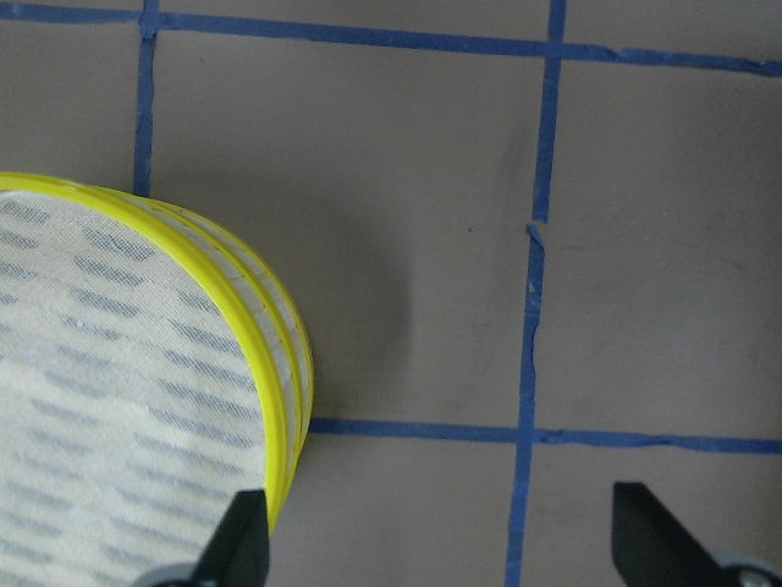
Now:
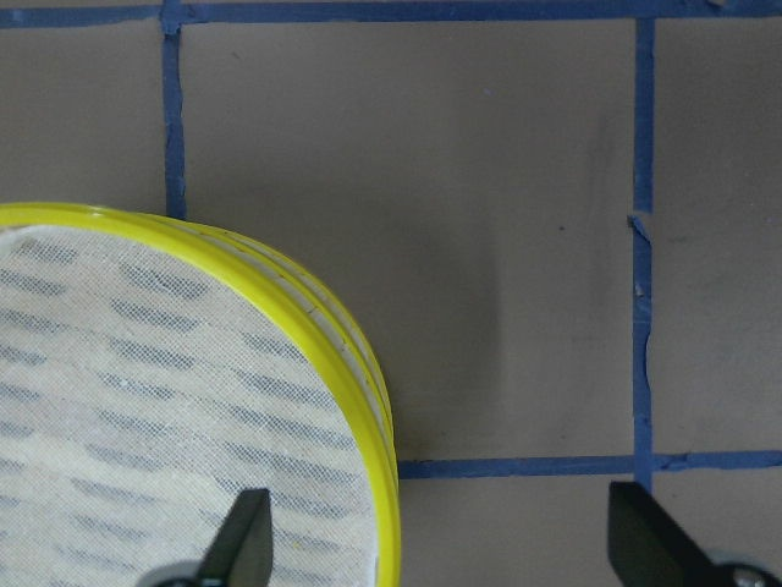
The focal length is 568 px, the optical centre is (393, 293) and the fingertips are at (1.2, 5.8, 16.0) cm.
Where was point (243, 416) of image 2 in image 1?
[175, 358]
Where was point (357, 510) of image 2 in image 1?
[261, 442]
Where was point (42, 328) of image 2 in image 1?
[16, 274]
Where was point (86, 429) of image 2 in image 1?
[46, 359]
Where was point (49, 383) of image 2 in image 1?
[18, 319]
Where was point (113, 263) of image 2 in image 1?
[77, 226]
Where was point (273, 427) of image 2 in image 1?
[198, 369]
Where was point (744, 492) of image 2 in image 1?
[611, 467]
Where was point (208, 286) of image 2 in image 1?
[153, 251]
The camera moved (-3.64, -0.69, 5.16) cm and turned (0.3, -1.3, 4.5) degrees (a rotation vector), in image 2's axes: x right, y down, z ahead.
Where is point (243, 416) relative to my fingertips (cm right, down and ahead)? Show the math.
In image 1: (175, 358)
Lens distortion: small
With the camera's turn undone = (175, 358) rotated by (-0.3, 1.3, -4.5) degrees = (195, 377)
Disparity in x = 195 - 243 = -48 px
Pixels from centre = 195 - 393 = -198 px
Depth = (focal length × move right - pixels from centre × move ahead) / disparity = (568 × (-3.64) - (-198) × 5.16) / (-48) = (-2067.52 - (-1021.68)) / (-48) = -1045.84 / (-48) = 21.8 cm
Right of the camera = (x - centre x) × depth / focal length = (243 - 393) × 21.8 / 568 = -5.8 cm
Down from the camera = (y - centre y) × depth / focal length = (416 - 293) × 21.8 / 568 = 4.7 cm
From the fingertips = (right, down, depth) - fingertips = (-5.8, 4.7, 21.8) - (1.2, 5.8, 16.0) = (-7.0, -1.1, 5.8) cm
Is that point where the fingertips would close? no
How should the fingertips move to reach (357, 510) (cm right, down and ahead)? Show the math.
In image 1: (261, 442)
Lens distortion: small
With the camera's turn undone = (261, 442) rotated by (-0.3, 1.3, -4.5) degrees = (286, 454)
Disparity in x = 286 - 357 = -71 px
Pixels from centre = 286 - 393 = -107 px
Depth = (focal length × move right - pixels from centre × move ahead) / disparity = (568 × (-3.64) - (-107) × 5.16) / (-71) = (-2067.52 - (-552.12)) / (-71) = -1515.4 / (-71) = 21.3 cm
Right of the camera = (x - centre x) × depth / focal length = (357 - 393) × 21.3 / 568 = -1.4 cm
Down from the camera = (y - centre y) × depth / focal length = (510 - 293) × 21.3 / 568 = 8.1 cm
From the fingertips = (right, down, depth) - fingertips = (-1.4, 8.1, 21.3) - (1.2, 5.8, 16.0) = (-2.6, 2.3, 5.3) cm
Is that point where the fingertips would close? no
